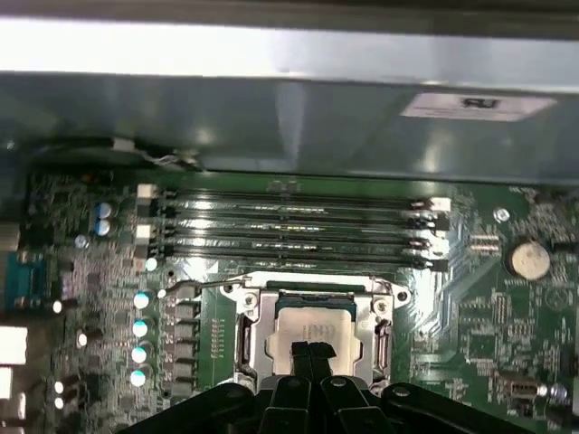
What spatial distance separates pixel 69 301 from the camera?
0.628 ft

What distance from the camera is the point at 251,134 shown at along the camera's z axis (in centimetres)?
13.0

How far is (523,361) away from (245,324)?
0.501ft

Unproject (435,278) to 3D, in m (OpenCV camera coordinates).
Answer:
(0.081, 0.032, 0.195)

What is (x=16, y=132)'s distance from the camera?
0.131m

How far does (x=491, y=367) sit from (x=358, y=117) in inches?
6.72

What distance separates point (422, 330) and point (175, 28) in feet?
0.628

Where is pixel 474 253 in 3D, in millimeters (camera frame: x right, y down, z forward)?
(102, 18, 194)

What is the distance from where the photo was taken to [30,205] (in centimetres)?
19.3

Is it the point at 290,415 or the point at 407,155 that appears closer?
the point at 290,415

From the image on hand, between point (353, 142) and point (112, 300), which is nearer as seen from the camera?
point (353, 142)

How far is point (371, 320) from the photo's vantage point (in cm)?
18.8

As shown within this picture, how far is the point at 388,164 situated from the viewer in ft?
0.537

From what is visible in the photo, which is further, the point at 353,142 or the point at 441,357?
the point at 441,357

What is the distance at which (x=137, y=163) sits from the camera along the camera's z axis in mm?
186

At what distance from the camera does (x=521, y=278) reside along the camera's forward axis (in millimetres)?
191

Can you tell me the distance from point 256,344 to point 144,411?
0.244 feet
